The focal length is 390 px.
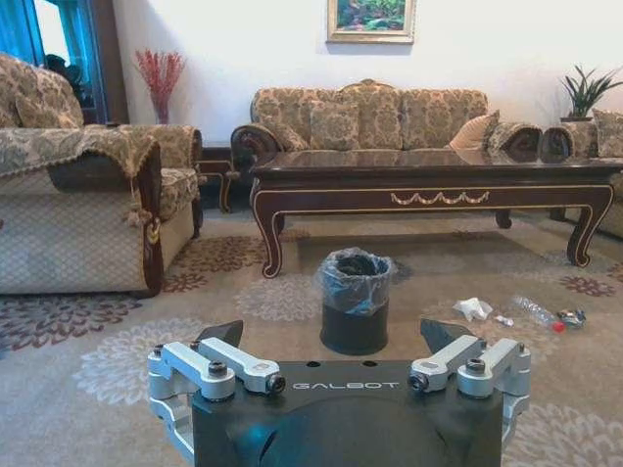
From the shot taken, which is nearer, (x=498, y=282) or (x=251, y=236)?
(x=498, y=282)

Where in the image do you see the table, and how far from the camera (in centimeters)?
(429, 184), 172.0 centimeters

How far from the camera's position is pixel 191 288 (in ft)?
5.531

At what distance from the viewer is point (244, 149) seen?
9.077ft

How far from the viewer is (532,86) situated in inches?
144.14

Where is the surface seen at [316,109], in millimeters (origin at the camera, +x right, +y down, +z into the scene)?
(45, -1022, 3186)

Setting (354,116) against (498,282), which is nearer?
(498,282)

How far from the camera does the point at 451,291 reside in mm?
1645

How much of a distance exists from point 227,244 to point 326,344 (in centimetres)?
118.8

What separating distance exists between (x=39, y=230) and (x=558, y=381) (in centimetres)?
181.4

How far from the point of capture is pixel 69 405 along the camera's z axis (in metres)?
0.992

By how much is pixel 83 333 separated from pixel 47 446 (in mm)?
521

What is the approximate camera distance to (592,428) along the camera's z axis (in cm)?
90.5

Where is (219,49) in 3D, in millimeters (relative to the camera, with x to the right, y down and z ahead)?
(-804, -1619, 3404)

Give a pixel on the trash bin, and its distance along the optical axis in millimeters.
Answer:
[355, 301], 1146 millimeters

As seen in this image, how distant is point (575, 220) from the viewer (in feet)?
8.438

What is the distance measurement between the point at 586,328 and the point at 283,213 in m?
1.201

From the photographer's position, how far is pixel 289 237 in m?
2.382

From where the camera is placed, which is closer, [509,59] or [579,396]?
[579,396]
